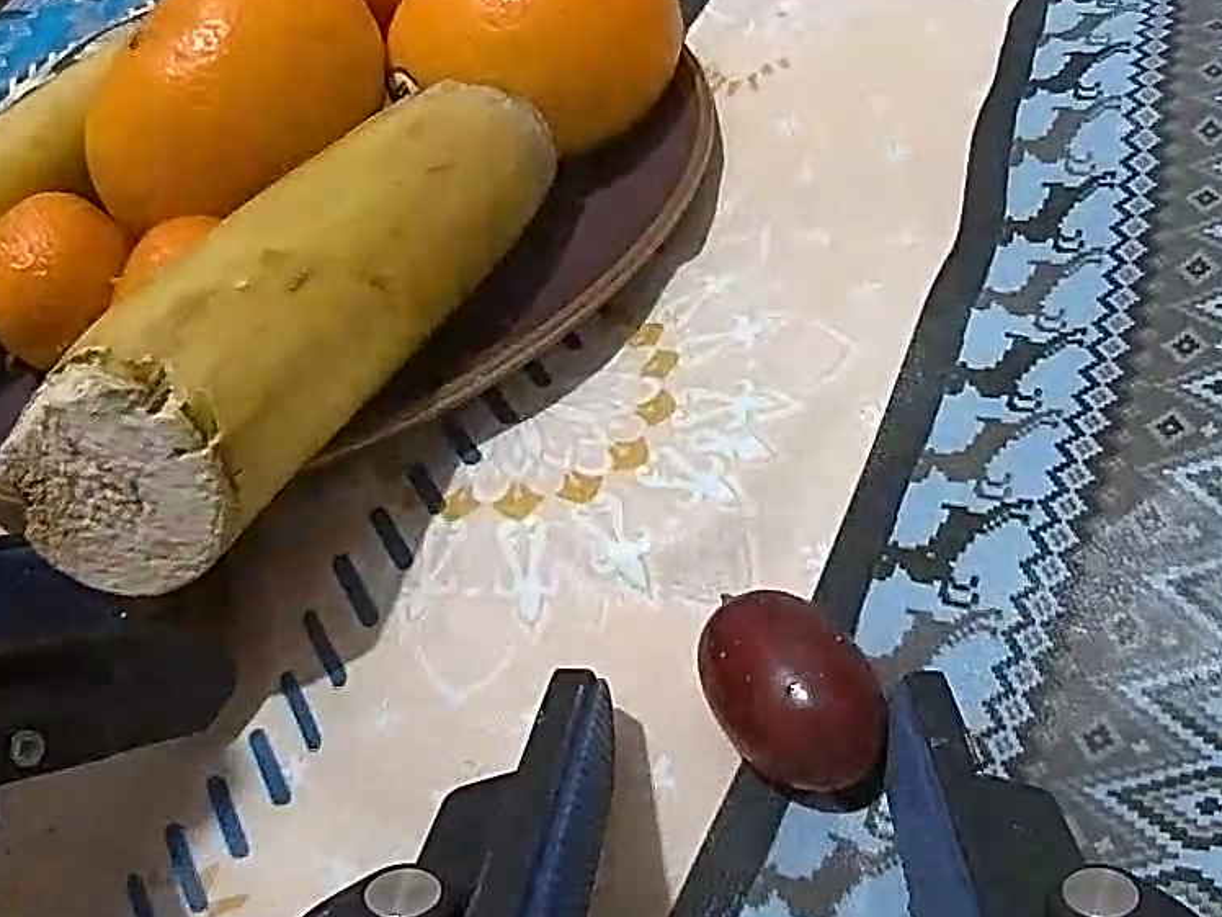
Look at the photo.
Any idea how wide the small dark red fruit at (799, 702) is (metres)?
0.019 meters
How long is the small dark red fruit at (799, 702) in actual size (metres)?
0.027 meters
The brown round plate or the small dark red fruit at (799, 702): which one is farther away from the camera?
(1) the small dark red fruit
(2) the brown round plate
(2)
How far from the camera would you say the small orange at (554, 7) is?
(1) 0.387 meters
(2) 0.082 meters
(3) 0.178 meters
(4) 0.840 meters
(3)
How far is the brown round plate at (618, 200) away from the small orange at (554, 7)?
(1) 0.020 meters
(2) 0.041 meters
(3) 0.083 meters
(2)
